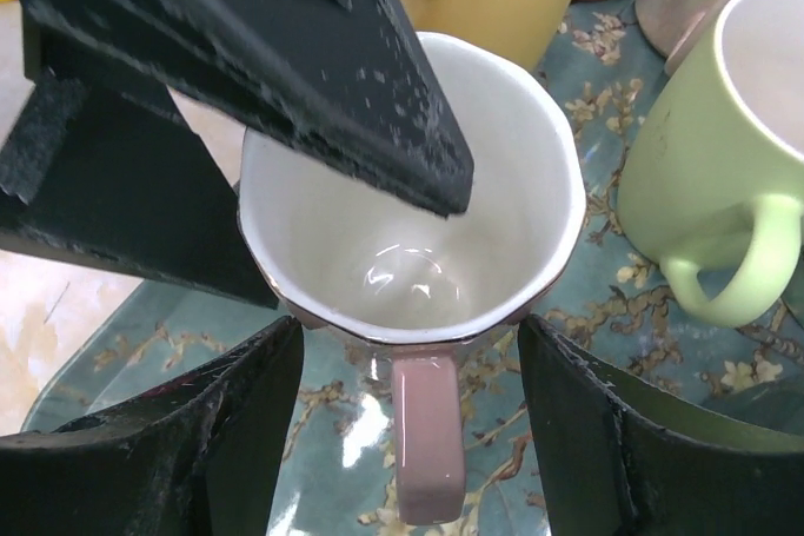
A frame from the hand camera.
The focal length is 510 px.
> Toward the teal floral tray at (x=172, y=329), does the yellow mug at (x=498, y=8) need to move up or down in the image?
down
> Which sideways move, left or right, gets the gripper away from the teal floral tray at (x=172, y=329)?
right
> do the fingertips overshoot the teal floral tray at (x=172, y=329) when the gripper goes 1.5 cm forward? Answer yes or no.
no
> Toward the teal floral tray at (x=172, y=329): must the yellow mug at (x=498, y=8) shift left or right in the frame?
left
